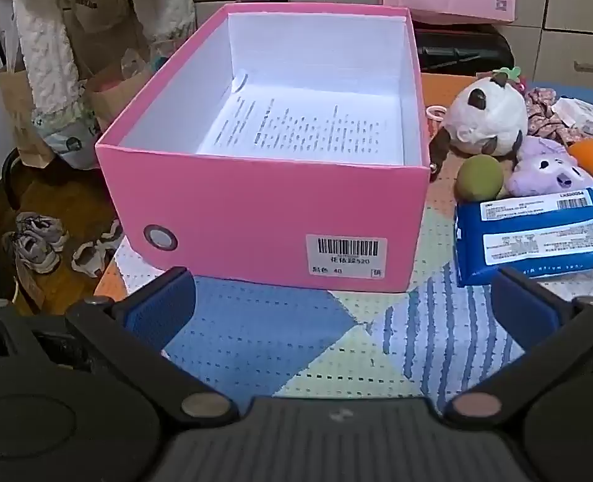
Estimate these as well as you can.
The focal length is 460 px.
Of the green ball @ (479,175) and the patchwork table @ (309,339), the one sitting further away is the green ball.
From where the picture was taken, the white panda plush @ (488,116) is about 0.369 meters away.
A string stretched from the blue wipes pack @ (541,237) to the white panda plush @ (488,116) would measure 0.132 meters.
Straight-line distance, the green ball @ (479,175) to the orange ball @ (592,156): 0.128 meters.
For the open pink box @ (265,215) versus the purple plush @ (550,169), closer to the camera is the open pink box.
